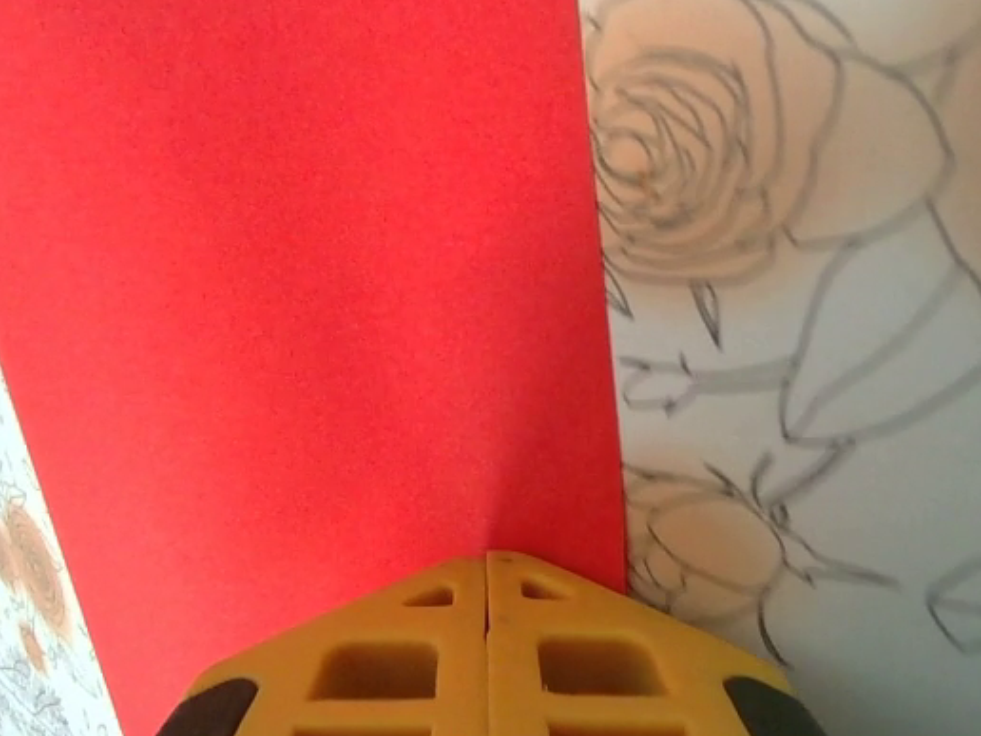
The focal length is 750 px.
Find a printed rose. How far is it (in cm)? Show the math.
Position in the image: (725, 115)
Edges: (594, 140), (924, 104)
Apparent size = √((924 - 594)² + (140 - 104)²) = 332 px
True size ≈ 2.7 cm
Distance = focal length · true size / apparent size = 750 · 2.7 / 332 = 6.1 cm
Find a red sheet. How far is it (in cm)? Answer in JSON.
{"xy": [257, 132], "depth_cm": 9.5}
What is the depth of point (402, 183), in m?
0.083
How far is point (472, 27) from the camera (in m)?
0.072
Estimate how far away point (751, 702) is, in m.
0.061
